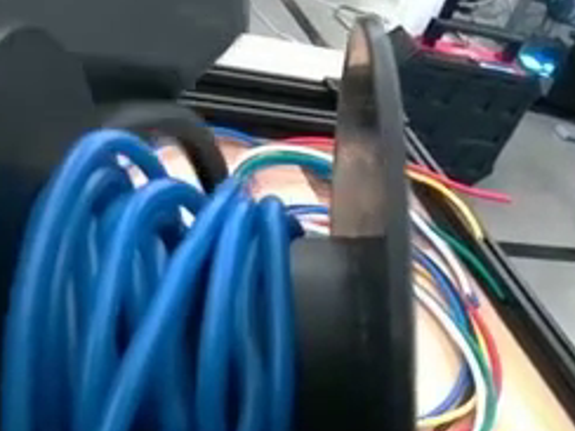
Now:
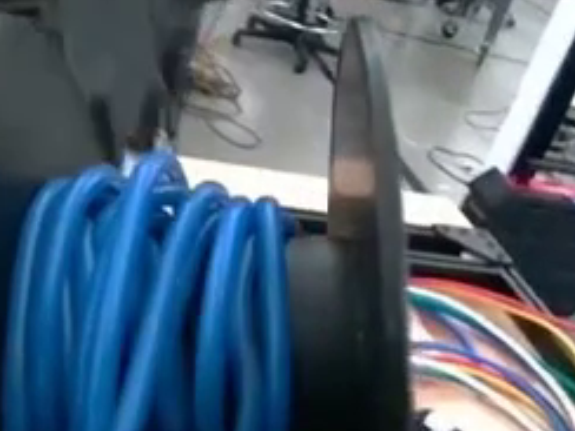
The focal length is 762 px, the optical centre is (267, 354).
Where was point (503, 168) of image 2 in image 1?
[409, 28]
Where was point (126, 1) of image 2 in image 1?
moved
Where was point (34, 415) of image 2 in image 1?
on the gripper
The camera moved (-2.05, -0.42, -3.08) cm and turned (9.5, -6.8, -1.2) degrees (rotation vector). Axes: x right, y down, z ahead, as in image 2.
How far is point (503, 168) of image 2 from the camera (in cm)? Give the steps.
Same point in image 1: (409, 28)
Lens distortion: small
Corrected for the turn = (409, 28) rotated by (-9.5, 6.8, 1.2) degrees = (500, 166)
Shift in x = 500 - 503 = -3 px, too small to triangulate
Depth: about 230.9 cm
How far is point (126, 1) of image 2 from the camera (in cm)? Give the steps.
Same point in image 1: it moved, so can't triangulate
Depth: about 11.4 cm
